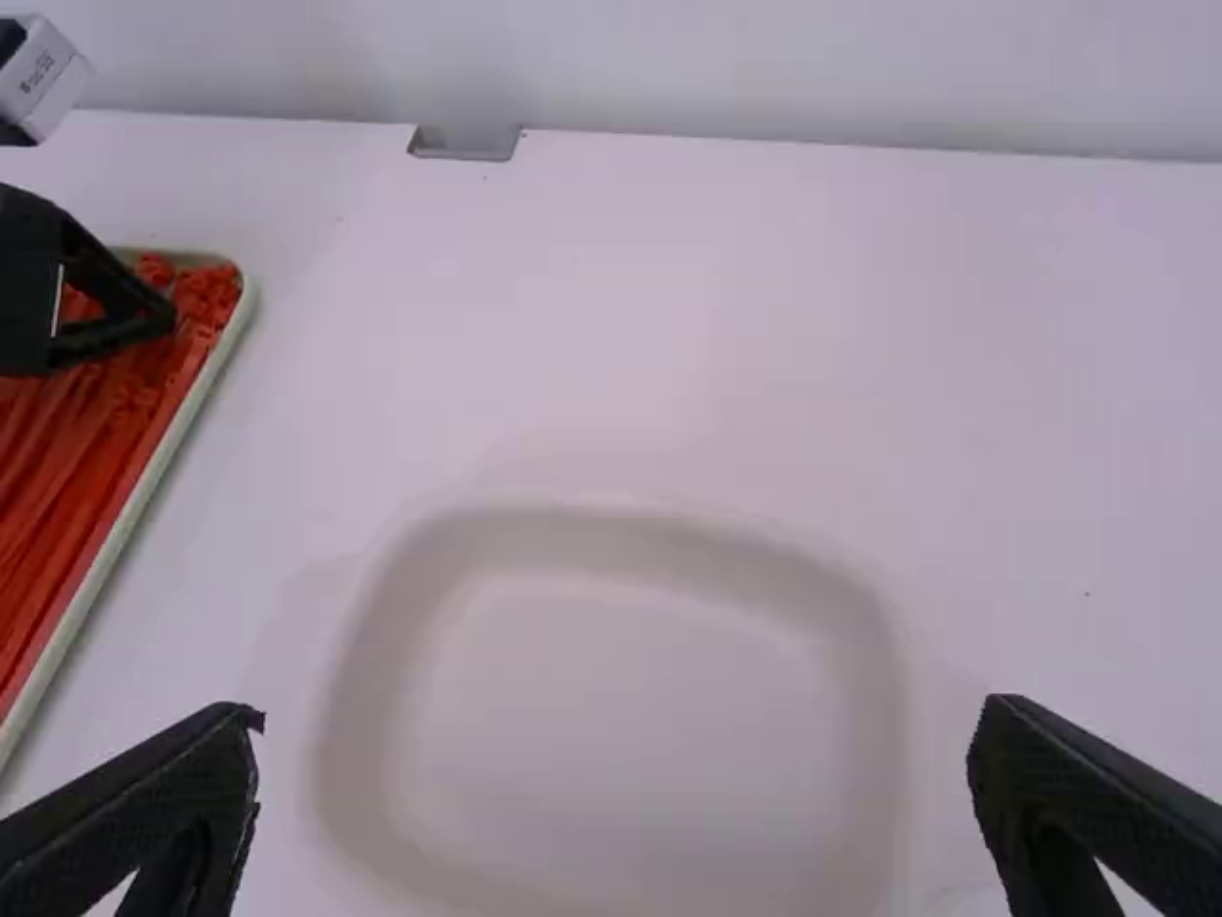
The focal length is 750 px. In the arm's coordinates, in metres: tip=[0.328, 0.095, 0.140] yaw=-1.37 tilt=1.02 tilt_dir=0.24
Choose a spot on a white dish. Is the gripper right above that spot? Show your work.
White dish: pixel (573, 526)
Where the gripper would land: (652, 860)
Offset right in the picture ≈ -0.025 m
Offset up in the picture ≈ 0.109 m
Picture right, in the arm's axes = (cos(yaw), sin(yaw)) = (cos(-1.37), sin(-1.37)) = (0.199, -0.980)
Picture up, in the arm's axes = (-sin(yaw), cos(yaw)) = (0.980, 0.199)
Move = offset right × picture right + offset up × picture up = -0.025 × (0.199, -0.980) + 0.109 × (0.980, 0.199) = (0.102, 0.046) m
Target = tip + move = (0.328, 0.095) + (0.102, 0.046) = (0.430, 0.141) m
Distance to move = √(0.102² + 0.046²) = 0.112 m
Lined up (within 0.02 m)? 0.112 ≥ 0.02, so no
